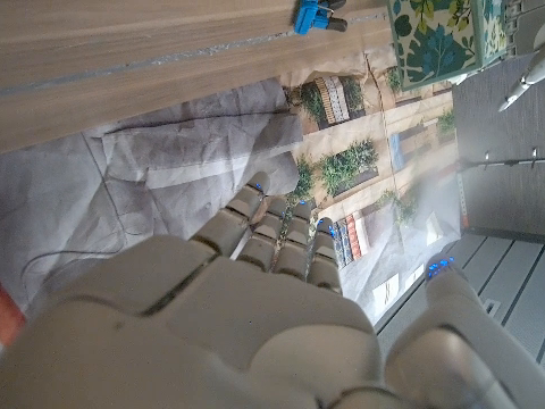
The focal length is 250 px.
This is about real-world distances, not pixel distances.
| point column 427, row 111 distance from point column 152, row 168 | 39 in |
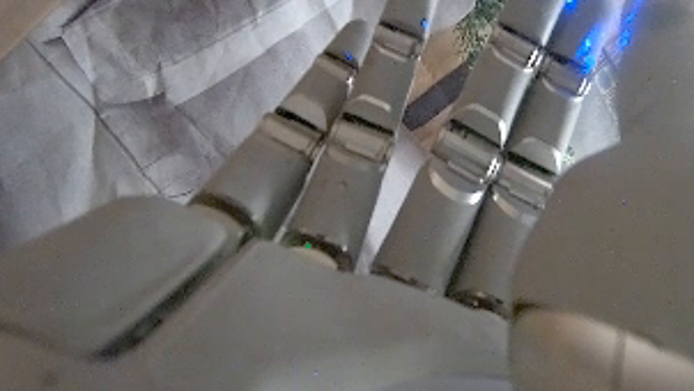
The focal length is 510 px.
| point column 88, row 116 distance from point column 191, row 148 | 4 in |
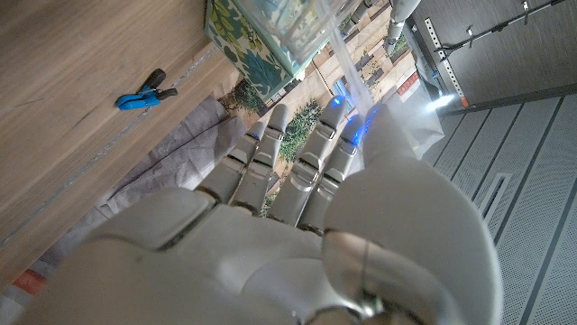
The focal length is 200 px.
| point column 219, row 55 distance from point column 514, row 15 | 79 in |
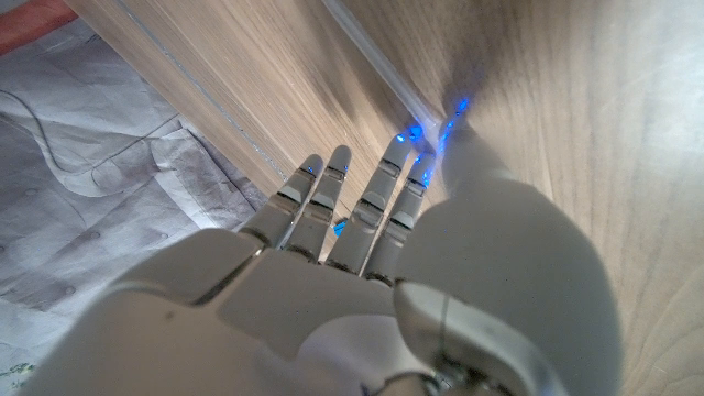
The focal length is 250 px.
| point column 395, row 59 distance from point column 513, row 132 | 3 in |
